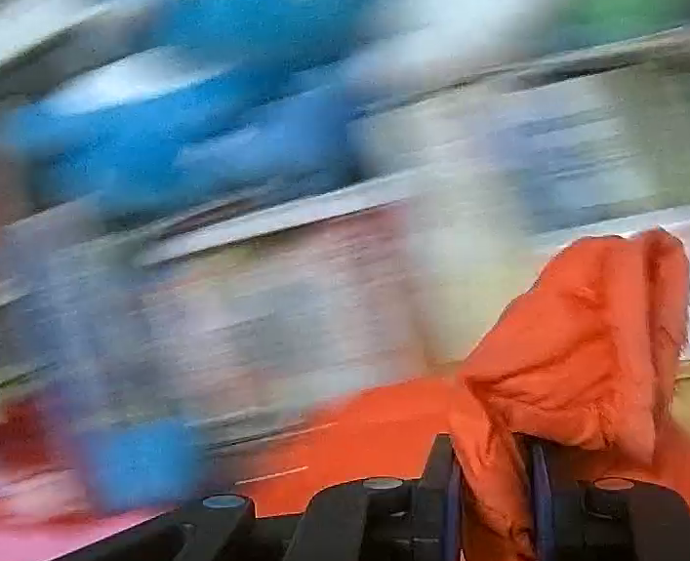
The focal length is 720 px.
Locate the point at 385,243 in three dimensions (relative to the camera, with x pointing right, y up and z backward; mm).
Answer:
(29, 27, -533)

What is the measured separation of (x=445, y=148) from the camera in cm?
54.5

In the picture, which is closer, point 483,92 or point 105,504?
point 483,92

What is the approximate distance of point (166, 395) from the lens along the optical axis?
628mm

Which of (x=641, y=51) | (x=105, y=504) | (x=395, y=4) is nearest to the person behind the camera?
(x=641, y=51)

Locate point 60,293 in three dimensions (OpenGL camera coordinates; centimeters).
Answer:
(-25.5, -1.1, -61.8)

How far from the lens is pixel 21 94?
844 millimetres

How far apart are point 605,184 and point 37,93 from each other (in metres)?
0.680

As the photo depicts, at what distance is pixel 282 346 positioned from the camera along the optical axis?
60.8 centimetres

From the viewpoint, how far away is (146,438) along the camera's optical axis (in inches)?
23.79

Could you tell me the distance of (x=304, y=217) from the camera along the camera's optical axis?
555mm

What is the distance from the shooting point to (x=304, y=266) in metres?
0.580

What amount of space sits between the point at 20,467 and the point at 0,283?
7.35 inches

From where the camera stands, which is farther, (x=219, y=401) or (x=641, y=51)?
(x=219, y=401)

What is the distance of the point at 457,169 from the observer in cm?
54.6

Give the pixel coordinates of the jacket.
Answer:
(585, 356)

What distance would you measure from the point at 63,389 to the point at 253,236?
9.34 inches

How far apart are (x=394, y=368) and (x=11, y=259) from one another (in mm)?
358
